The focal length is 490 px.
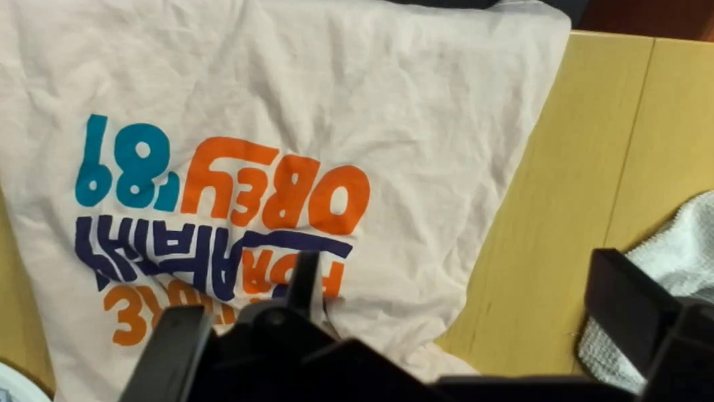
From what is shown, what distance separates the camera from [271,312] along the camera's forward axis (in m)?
0.12

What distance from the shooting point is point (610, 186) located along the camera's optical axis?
39.0 cm

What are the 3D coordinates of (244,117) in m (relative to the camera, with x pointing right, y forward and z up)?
(-0.072, 0.320, 0.053)

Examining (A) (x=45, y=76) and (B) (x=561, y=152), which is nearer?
(A) (x=45, y=76)

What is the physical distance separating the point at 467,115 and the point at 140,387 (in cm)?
29.7

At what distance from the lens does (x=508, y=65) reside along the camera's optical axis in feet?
1.11

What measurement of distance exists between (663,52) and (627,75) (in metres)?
0.03

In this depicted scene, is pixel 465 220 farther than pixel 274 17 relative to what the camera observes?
Yes

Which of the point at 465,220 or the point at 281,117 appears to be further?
the point at 465,220

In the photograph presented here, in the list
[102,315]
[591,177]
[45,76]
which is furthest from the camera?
[591,177]

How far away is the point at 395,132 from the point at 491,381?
0.26 meters

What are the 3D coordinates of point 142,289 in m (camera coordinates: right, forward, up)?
(-0.145, 0.337, -0.060)

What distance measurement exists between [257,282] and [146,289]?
7.4 centimetres

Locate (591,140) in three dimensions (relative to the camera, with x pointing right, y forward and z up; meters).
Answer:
(0.179, 0.374, 0.046)

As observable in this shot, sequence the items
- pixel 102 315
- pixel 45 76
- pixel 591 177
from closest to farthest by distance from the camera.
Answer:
pixel 45 76, pixel 102 315, pixel 591 177

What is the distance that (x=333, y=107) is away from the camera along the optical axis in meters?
0.33

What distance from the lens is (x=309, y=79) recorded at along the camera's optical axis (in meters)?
0.32

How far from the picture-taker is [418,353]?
15.72 inches

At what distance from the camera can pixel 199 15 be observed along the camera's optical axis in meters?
0.30

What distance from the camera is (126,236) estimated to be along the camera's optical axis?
12.76 inches

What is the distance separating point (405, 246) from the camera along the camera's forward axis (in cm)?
36.6

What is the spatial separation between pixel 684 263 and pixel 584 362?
0.390ft

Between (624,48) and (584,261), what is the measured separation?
16.9cm
